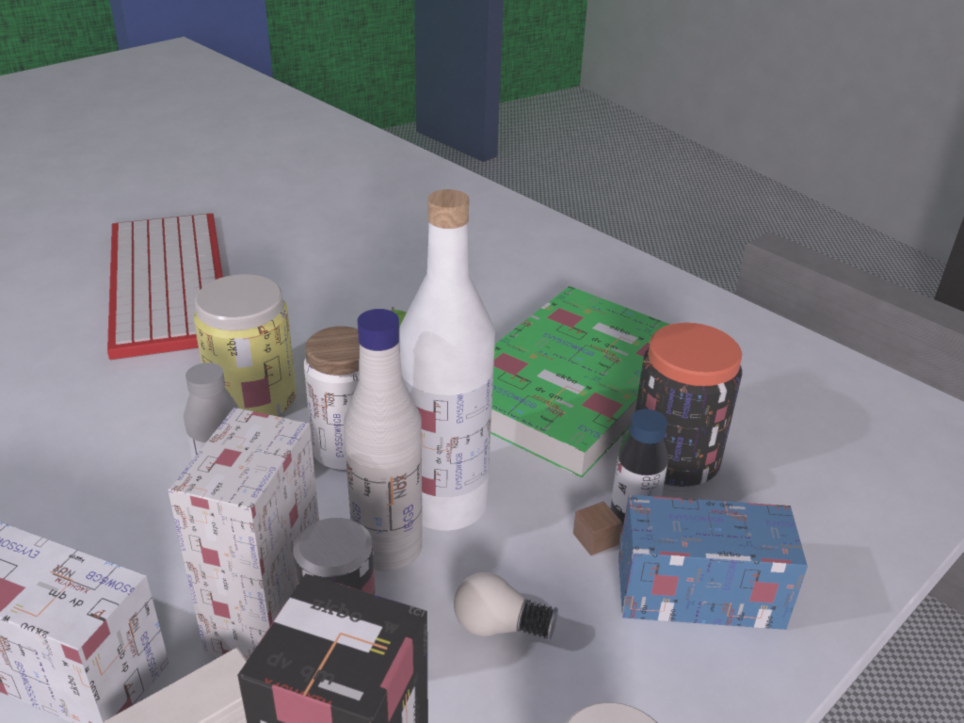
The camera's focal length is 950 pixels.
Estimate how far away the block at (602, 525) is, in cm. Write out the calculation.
Actual size ≈ 4.1 cm
Edges: (575, 536), (618, 519)
Size in pixels = √((618 − 575)² + (536 − 519)²) = 46 px
Depth = focal length × actual size ÷ size in pixels = 950 × 4.1 ÷ 46 = 84.7 cm
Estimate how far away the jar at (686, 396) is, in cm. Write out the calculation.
Actual size ≈ 15.0 cm
Edges: (672, 484), (699, 324)
Size in pixels = √((699 − 672)² + (484 − 324)²) = 162 px
Depth = focal length × actual size ÷ size in pixels = 950 × 15.0 ÷ 162 = 88.0 cm
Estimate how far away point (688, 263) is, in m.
3.108
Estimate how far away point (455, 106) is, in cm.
369.7
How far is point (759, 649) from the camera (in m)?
0.740
